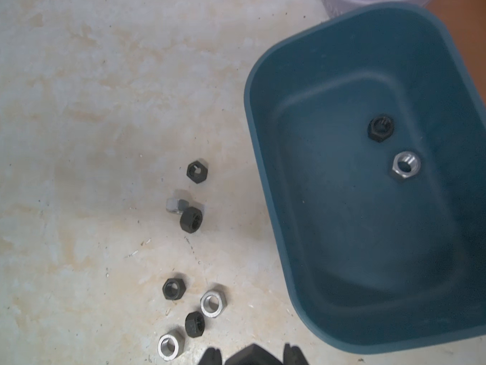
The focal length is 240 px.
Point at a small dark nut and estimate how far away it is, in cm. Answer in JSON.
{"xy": [192, 217], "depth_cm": 24.9}
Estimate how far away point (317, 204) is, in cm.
24.2
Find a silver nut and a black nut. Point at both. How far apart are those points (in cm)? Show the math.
Silver nut: pixel (170, 342), depth ≈ 25.3 cm
Black nut: pixel (194, 323), depth ≈ 23.4 cm
Offset in the image plane ≈ 4.0 cm
Depth offset = 25.3 - 23.4 = 1.9 cm
Straight-line distance = √(offset in the image plane² + depth offset²) = √(4.0² + 1.9²) = 4.4 cm
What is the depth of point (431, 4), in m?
0.251
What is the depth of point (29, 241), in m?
0.317
